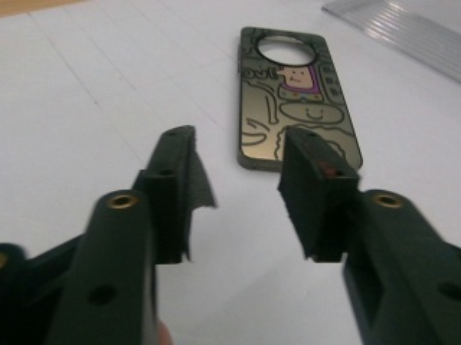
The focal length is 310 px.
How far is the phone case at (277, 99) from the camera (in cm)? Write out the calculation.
True size ≈ 7.8 cm
Endpoints: (239, 99), (343, 99)
Size in pixels = 343 - 239 = 104 px
Distance from the camera = focal length · true size / size in pixels = 310 · 7.8 / 104 = 23.2 cm
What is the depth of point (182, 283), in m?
0.147
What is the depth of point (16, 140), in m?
0.192
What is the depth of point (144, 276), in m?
0.057
